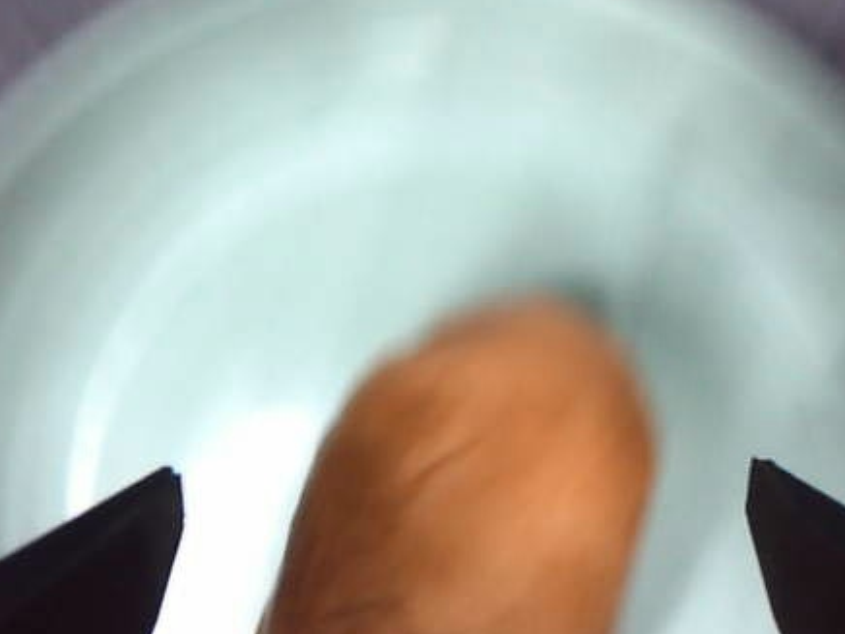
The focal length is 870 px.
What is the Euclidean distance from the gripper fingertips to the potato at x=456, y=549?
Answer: about 0.8 inches
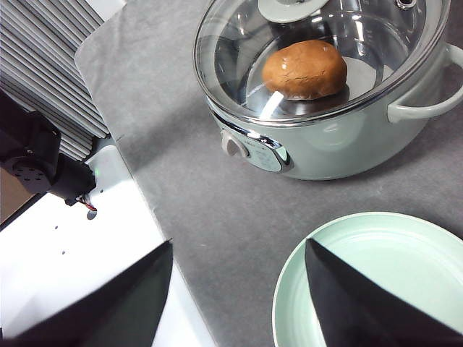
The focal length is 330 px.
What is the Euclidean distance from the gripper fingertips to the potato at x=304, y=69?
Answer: about 10.5 inches
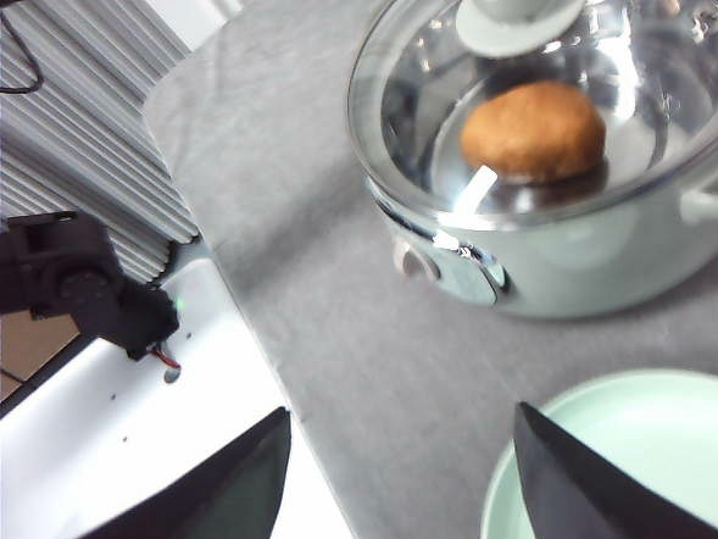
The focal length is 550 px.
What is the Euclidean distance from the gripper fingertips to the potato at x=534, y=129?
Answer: about 10.4 inches
